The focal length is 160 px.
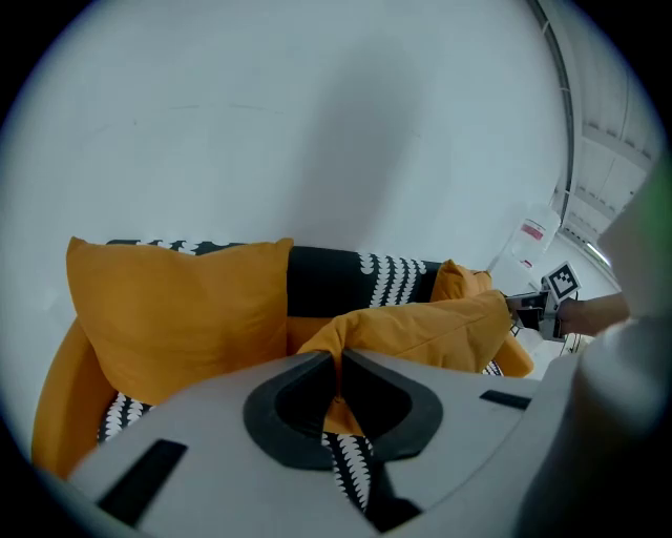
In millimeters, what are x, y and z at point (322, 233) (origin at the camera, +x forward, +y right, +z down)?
(411, -31, -95)

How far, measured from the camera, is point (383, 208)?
419 mm

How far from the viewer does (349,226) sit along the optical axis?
1.380ft

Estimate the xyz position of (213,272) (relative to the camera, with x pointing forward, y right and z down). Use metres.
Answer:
(0.206, -0.182, 0.004)

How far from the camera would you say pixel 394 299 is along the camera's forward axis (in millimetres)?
536

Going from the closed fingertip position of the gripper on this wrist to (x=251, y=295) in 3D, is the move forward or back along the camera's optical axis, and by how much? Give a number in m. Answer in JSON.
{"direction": "forward", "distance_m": 0.115}

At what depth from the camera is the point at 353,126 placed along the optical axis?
275 mm

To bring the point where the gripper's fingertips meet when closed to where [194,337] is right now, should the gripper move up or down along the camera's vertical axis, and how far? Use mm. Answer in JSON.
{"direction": "down", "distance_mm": 49}

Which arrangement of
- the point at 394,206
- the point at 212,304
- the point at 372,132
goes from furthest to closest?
the point at 394,206 > the point at 372,132 > the point at 212,304

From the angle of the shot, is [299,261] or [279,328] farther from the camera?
[299,261]

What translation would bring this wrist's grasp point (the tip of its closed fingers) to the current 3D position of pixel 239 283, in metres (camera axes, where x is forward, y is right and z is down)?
(0.109, -0.151, -0.033)

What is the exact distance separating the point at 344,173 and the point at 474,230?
0.710 m

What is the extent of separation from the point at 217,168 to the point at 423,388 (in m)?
0.424

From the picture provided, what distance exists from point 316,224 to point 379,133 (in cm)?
26.9

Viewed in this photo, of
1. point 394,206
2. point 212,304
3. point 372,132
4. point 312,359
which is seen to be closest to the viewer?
point 312,359

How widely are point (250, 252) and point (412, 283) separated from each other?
20.69 inches

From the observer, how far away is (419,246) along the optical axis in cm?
55.3

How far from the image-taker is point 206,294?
195 millimetres

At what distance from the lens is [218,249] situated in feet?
1.023

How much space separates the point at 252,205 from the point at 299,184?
0.115 metres

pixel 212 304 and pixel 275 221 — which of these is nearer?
pixel 212 304

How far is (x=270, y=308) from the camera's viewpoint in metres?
0.248

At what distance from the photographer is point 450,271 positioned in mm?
451

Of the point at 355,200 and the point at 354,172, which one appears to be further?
the point at 355,200

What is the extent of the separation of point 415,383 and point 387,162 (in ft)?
1.443

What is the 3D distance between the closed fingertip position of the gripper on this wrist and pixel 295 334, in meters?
0.304

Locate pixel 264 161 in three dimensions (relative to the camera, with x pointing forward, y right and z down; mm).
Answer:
(271, -144, -222)
